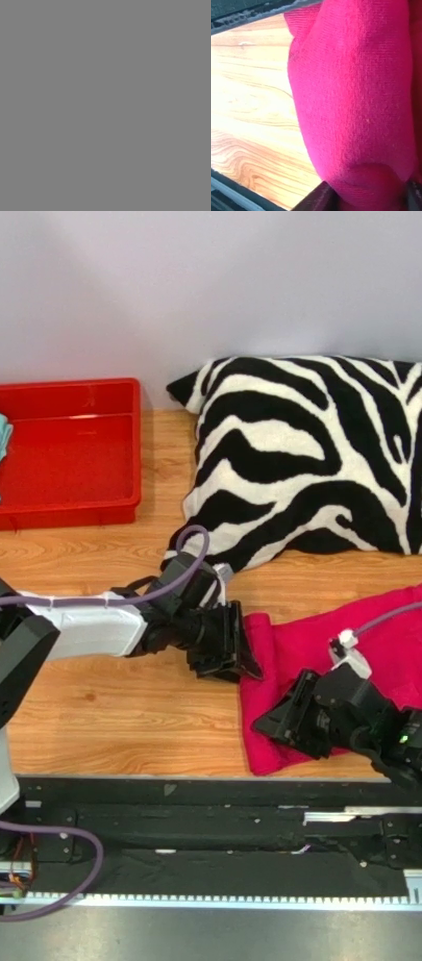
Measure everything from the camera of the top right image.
Which object has the greater depth, the cloth at pixel 377,112 or the surface at 261,162? Tell me briefly.
Answer: The surface at 261,162, I'd say.
what's the real distance the surface at 329,69 to the cloth at pixel 377,112
Give it in centimetres. Tell me briefly.
Answer: roughly 2.0 centimeters
Find the distance between the surface at 370,125 and the camera. Give it in centimetres. Tell me briefly.
Answer: The camera is 11.6 centimeters from the surface at 370,125.
